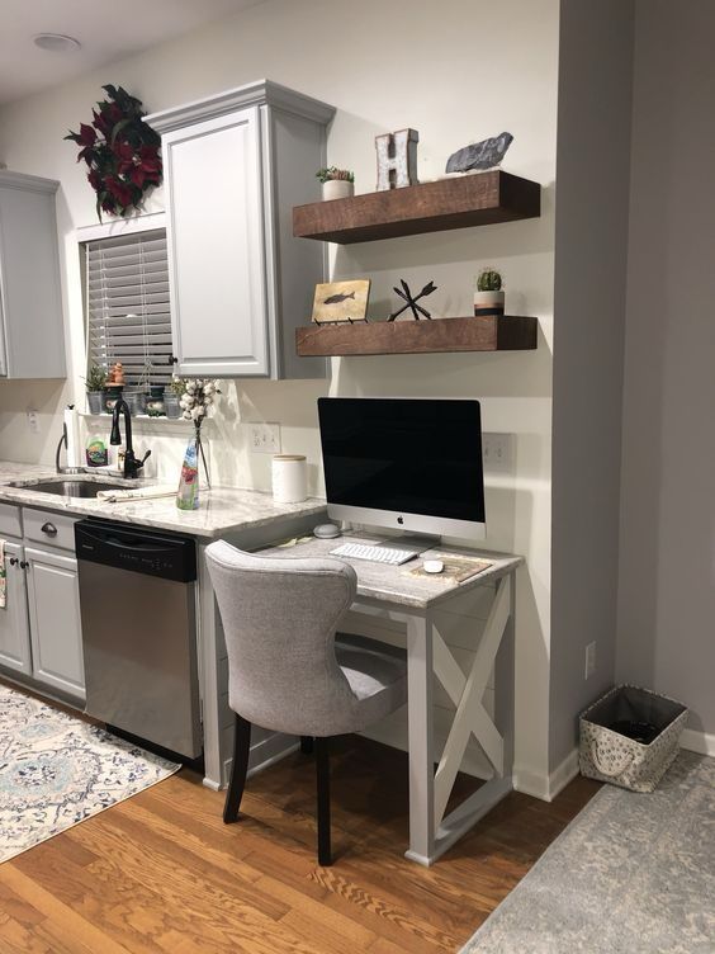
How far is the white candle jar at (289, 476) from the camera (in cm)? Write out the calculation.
Opposite edges: (289, 454), (289, 503)
True span ≈ 18.6 cm
Span in pixels = 503 - 454 = 49 px
Focal length ≈ 790 px
Depth = focal length · true span / span in pixels = 790 · 18.6 / 49 = 299.9 cm
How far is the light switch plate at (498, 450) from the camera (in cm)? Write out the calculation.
Opposite edges: (498, 432), (498, 474)
True span ≈ 13.8 cm
Span in pixels = 474 - 432 = 42 px
Depth = focal length · true span / span in pixels = 790 · 13.8 / 42 = 259.6 cm
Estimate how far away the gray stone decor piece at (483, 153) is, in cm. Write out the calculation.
Opposite edges: (445, 167), (513, 141)
True span ≈ 21.5 cm
Span in pixels = √((513 - 445)² + (167 - 141)²) = 73 px
Depth = focal length · true span / span in pixels = 790 · 21.5 / 73 = 232.7 cm
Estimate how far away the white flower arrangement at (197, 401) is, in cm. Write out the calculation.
Opposite edges: (199, 378), (199, 429)
True span ≈ 21.2 cm
Span in pixels = 429 - 378 = 51 px
Depth = focal length · true span / span in pixels = 790 · 21.2 / 51 = 328.4 cm
